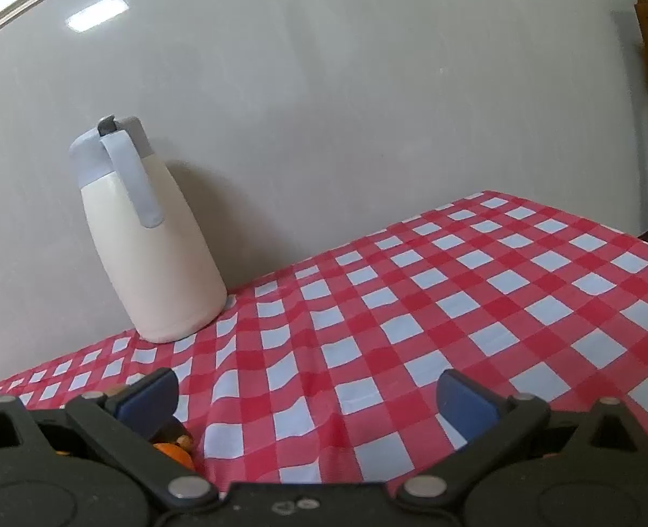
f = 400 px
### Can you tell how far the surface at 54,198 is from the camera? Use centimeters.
about 47.7 cm

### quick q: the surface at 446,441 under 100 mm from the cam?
nope

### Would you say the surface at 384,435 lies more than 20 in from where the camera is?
nope

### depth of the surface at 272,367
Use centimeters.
about 33.6 cm

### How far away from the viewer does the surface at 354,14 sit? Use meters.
about 0.488 m

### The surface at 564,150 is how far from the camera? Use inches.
about 24.2 in

